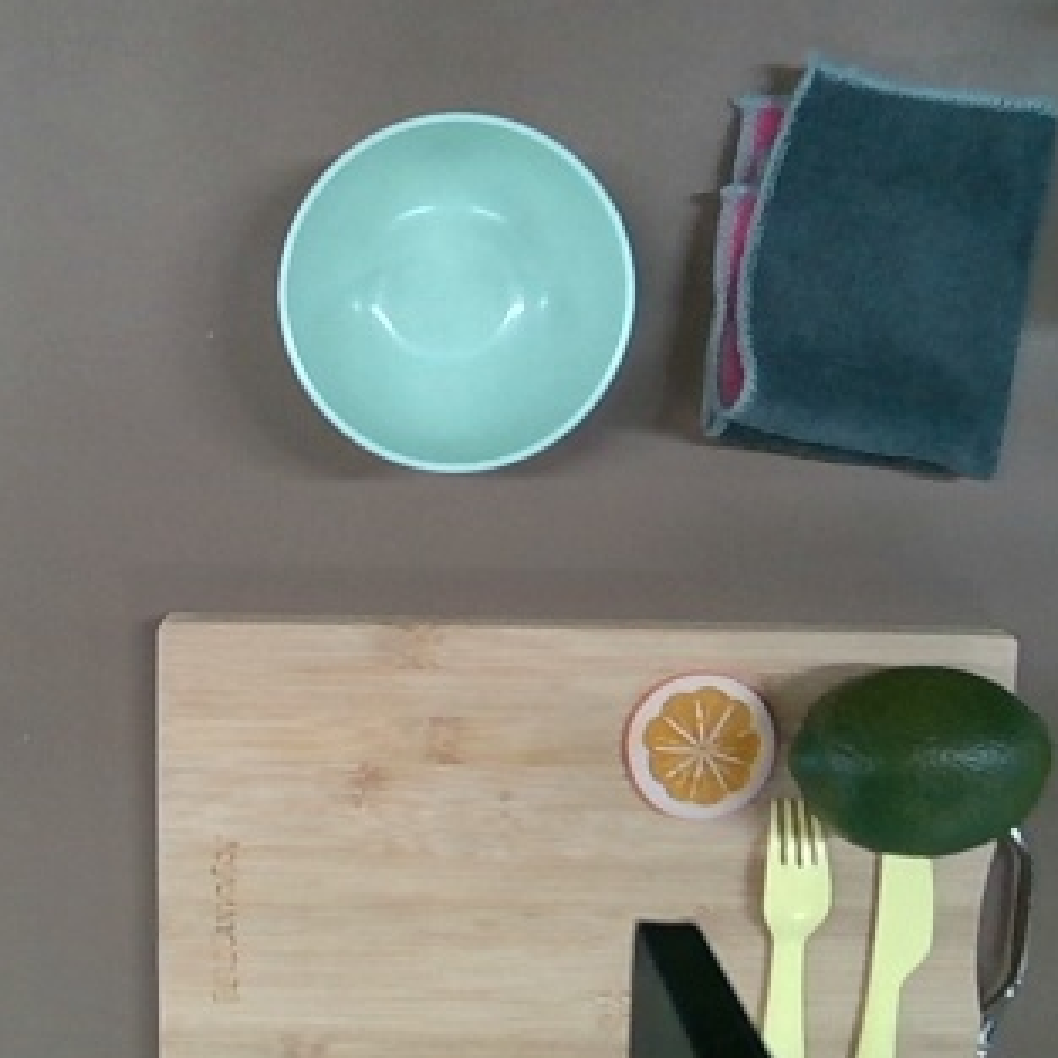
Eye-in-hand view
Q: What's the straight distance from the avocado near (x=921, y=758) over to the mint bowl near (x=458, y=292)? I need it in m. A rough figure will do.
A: 0.23 metres or so.
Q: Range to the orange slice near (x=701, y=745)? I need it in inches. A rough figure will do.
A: Looks like 20 inches.
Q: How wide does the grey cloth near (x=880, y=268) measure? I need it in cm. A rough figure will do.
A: Looks like 12 centimetres.
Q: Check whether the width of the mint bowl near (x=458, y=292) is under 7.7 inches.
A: yes
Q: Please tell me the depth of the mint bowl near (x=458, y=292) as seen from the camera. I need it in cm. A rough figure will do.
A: Roughly 48 centimetres.
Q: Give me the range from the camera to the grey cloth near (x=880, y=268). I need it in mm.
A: Depth: 471 millimetres.
